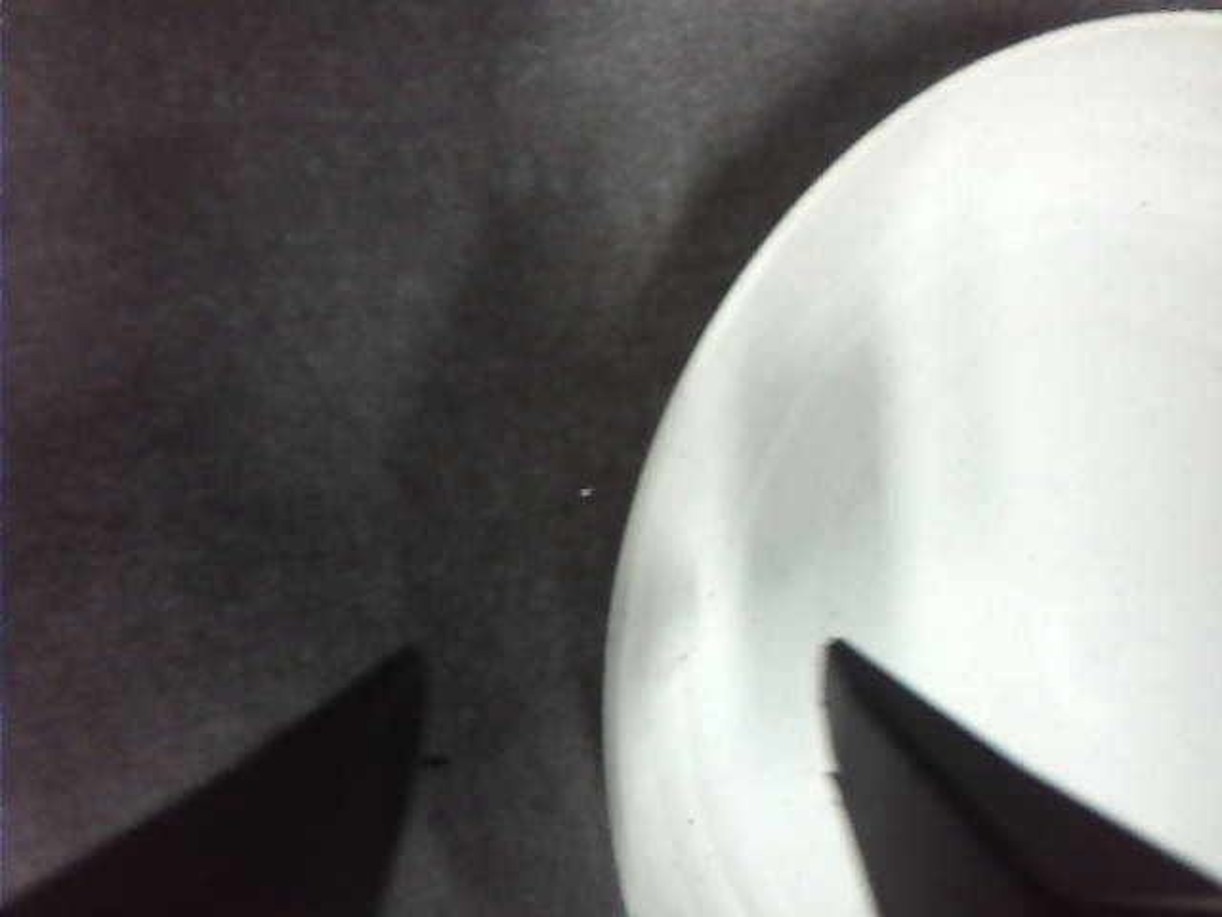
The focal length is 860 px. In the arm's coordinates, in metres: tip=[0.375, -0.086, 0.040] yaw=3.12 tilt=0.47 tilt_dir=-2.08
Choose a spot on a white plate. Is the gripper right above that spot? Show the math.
White plate: pixel (936, 453)
Going straight down, the gripper lands at: (632, 668)
Gap right in the image ≈ 0.056 m
Gap up in the image ≈ 0.031 m
Image right, in the arm's axes = (cos(yaw), sin(yaw)) = (cos(3.12), sin(3.12)) = (-1.000, 0.022)
Image up, in the arm's axes = (-sin(yaw), cos(yaw)) = (-0.022, -1.000)
Move = gap right × image right + gap up × image up = 0.056 × (-1.000, 0.022) + 0.031 × (-0.022, -1.000) = (-0.057, -0.030) m
New position = tip + move = (0.375, -0.086) + (-0.057, -0.030) = (0.318, -0.116) m
Distance to move = √((-0.057)² + (-0.030)²) = 0.064 m
Lined up (within 0.02 m)? 0.064 ≥ 0.02, so no
